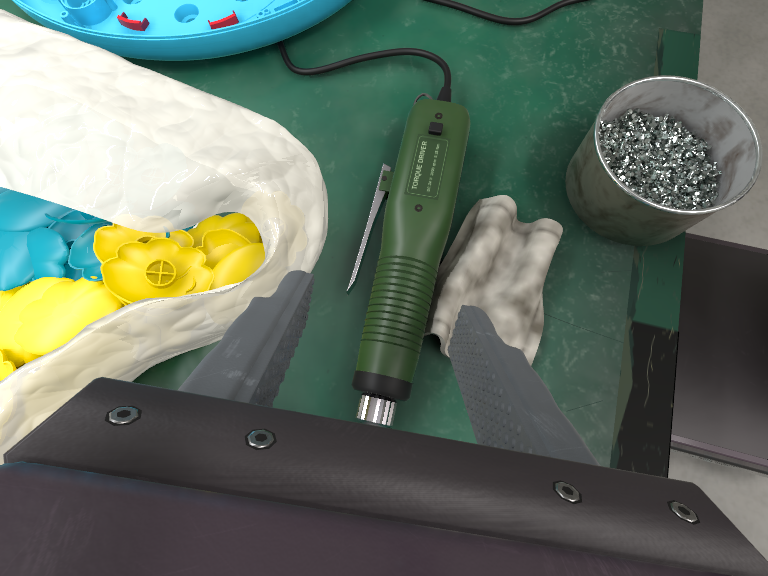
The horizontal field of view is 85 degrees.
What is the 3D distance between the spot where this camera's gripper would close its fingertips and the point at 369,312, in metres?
0.050

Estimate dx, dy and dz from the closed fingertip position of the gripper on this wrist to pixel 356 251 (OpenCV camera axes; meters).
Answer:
(-0.018, -0.035, 0.088)

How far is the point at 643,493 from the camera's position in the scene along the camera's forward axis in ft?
0.239

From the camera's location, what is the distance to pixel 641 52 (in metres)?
0.309

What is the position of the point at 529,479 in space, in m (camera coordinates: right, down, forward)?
(0.024, 0.032, 0.070)

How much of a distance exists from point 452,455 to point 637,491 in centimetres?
3.3

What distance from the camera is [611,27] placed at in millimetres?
317

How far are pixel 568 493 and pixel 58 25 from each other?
402 mm

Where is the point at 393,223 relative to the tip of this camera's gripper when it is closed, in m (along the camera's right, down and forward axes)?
(0.006, -0.049, 0.056)

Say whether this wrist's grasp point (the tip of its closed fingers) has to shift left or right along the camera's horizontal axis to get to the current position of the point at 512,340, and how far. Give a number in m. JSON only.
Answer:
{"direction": "right", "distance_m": 0.075}

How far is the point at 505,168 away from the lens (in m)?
0.286

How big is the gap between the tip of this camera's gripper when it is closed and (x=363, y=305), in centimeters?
7.9

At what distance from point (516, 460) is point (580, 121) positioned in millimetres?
289

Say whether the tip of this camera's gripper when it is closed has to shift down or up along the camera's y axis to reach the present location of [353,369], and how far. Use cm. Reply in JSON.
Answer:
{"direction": "down", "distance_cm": 3.8}

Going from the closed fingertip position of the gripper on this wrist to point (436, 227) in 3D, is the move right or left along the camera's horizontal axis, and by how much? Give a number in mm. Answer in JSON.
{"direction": "right", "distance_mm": 30}

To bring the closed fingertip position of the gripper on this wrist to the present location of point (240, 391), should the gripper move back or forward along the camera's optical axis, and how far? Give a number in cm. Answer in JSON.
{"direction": "back", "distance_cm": 9.2}

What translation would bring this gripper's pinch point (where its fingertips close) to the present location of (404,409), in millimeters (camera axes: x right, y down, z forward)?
(12, 59, 59)

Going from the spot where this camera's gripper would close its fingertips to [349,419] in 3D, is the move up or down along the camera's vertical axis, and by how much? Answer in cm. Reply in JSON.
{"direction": "down", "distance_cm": 6.5}

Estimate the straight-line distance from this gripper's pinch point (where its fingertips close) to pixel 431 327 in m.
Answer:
0.059

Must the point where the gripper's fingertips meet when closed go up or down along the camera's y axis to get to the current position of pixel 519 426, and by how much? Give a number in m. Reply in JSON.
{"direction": "down", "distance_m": 0.024}
